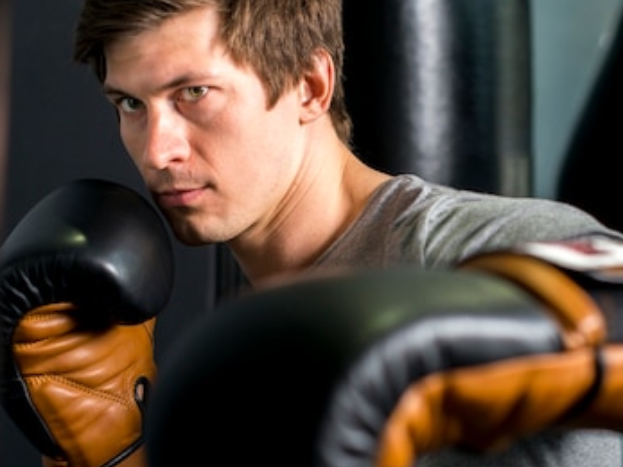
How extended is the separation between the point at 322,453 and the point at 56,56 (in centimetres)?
135

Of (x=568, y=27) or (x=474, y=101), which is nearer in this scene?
(x=474, y=101)

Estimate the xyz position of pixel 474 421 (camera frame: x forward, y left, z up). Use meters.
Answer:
(0.52, -0.07, -0.08)

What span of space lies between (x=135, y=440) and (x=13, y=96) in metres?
0.81

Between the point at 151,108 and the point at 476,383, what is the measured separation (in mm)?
606

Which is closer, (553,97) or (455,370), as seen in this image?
(455,370)

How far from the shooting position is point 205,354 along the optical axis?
0.48m

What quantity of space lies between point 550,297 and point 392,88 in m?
1.21

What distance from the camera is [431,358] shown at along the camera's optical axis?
0.49 meters

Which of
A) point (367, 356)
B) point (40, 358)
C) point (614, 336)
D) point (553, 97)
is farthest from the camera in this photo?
point (553, 97)

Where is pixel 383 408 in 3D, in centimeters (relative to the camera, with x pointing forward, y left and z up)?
(47, -3, -7)

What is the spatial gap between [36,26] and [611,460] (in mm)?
1108

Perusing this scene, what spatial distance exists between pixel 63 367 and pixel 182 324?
0.67 metres

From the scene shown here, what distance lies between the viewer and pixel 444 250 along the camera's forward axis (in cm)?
85

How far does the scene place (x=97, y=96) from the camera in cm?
169

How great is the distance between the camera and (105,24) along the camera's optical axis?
1050 millimetres

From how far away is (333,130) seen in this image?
116cm

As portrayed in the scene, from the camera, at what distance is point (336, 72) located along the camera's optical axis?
3.80 ft

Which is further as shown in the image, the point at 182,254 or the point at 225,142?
the point at 182,254

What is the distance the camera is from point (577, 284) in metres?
0.57

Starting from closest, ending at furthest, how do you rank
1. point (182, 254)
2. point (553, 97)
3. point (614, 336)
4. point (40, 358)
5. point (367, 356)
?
point (367, 356) < point (614, 336) < point (40, 358) < point (182, 254) < point (553, 97)

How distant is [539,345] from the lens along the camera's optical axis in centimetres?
52

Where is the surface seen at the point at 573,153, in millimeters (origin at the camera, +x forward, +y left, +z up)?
(2995, -649, 198)
